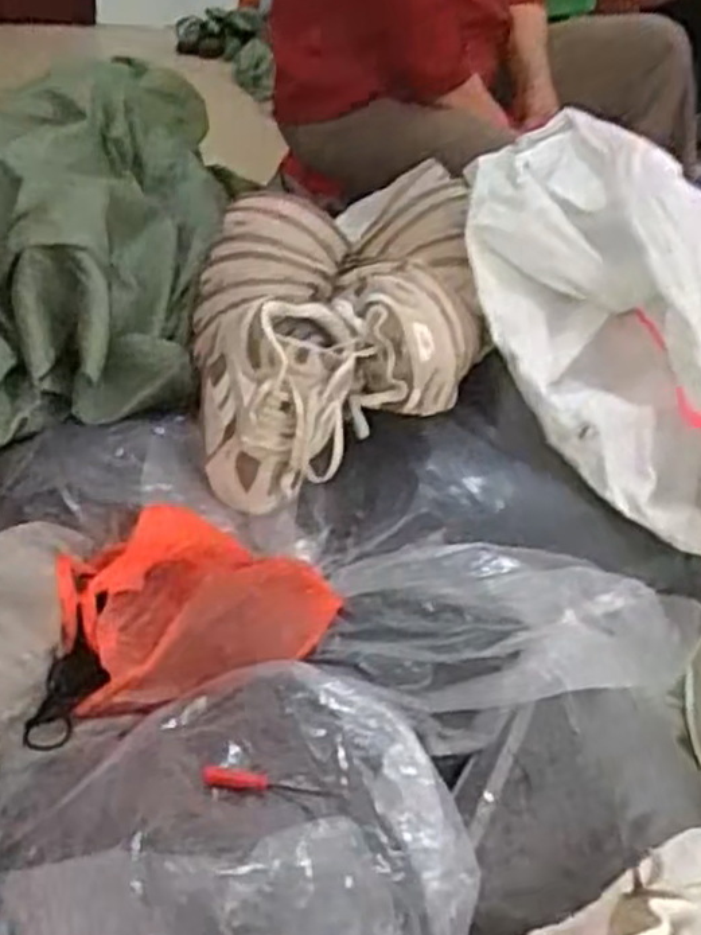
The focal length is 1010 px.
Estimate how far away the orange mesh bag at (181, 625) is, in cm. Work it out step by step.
Opposite edges: (58, 603), (341, 603)
Actual span ≈ 26.9 cm
Apparent span = 341 - 58 = 283 px
Depth = focal length · actual span / apparent span = 1010 · 26.9 / 283 = 96.0 cm
